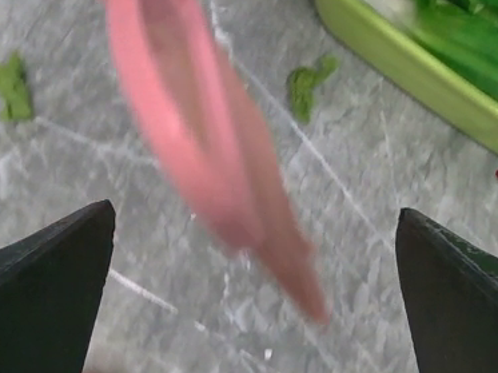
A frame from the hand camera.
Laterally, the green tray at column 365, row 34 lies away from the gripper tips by 8 cm right.
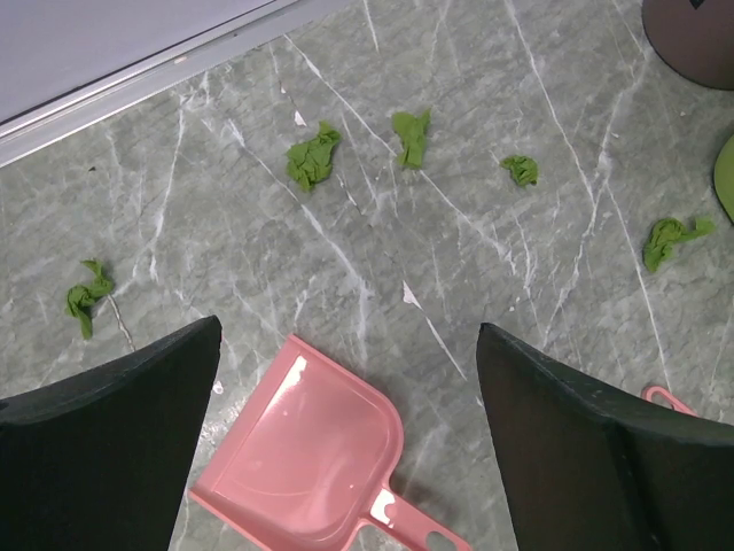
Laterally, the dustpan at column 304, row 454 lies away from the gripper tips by 4 cm left.
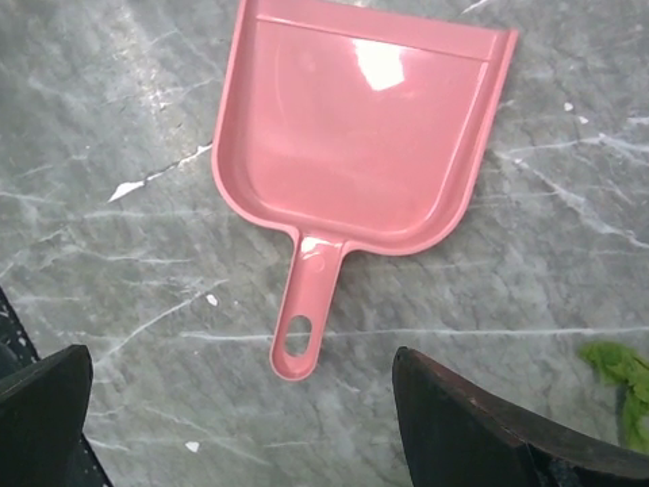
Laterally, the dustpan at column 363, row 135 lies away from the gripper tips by 6 cm right.
